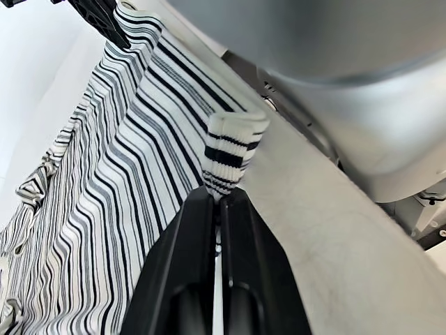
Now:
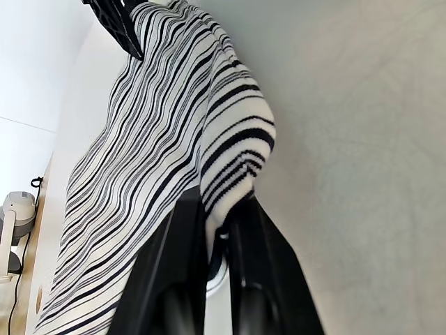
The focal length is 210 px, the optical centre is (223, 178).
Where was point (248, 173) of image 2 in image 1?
moved
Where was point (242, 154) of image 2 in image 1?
moved
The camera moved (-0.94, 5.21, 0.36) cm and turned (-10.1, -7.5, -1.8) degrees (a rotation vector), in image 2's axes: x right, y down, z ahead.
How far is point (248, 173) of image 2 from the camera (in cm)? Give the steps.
Same point in image 1: it moved, so can't triangulate
Depth by eye ≈ 6.8 cm
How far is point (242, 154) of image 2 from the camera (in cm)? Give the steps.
Same point in image 1: it moved, so can't triangulate
Depth by eye ≈ 7.0 cm
